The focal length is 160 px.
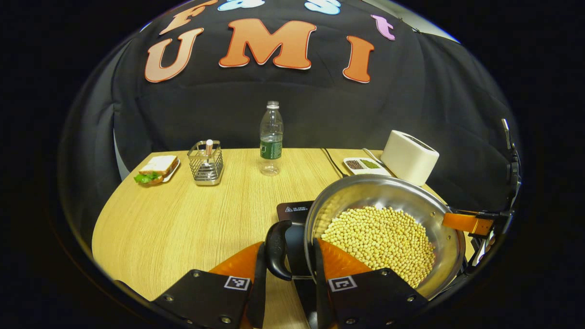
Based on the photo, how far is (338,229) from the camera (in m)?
0.210

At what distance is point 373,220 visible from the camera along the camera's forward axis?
226 mm

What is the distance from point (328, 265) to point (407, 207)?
9.83 inches

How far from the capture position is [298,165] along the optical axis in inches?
21.60

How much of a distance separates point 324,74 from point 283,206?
650 millimetres

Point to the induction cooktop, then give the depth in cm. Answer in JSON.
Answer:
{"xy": [296, 211], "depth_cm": 27.2}

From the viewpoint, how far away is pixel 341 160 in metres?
0.620

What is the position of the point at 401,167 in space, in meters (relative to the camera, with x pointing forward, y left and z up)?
(0.494, -0.426, -0.009)

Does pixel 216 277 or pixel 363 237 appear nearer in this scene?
pixel 216 277

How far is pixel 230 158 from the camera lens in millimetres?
556

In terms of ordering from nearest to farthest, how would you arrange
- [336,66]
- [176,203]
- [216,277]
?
1. [216,277]
2. [176,203]
3. [336,66]

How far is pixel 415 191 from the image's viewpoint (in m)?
0.221

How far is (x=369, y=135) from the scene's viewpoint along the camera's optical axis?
2.741 feet

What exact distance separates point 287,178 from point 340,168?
0.708 ft

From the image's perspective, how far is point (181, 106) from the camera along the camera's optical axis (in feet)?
1.714

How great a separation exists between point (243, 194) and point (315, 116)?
0.531m

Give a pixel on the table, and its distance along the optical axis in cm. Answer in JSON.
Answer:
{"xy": [182, 223], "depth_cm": 25.6}

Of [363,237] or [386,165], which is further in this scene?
[386,165]

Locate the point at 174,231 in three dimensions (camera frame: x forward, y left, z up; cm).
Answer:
(23.0, 25.5, -16.3)
